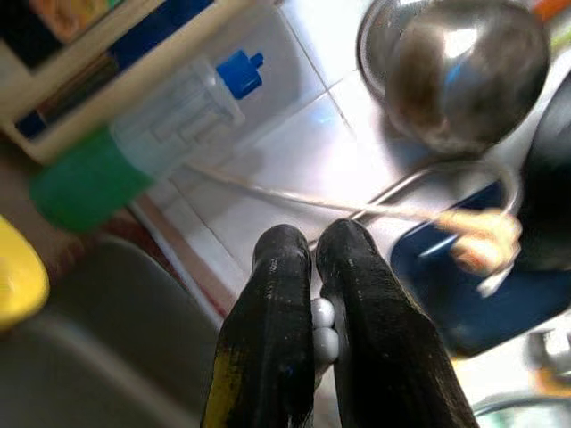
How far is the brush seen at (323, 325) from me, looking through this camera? 3.1 inches
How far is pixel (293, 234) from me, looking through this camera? 3.7 inches
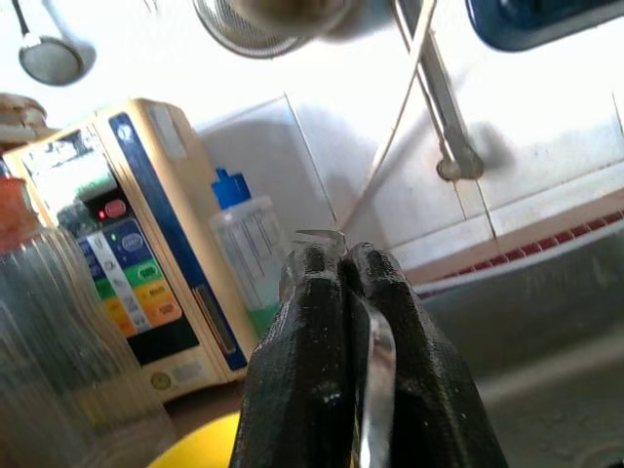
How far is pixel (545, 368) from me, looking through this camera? 17.8 inches
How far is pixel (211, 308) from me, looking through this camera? 14.0 inches
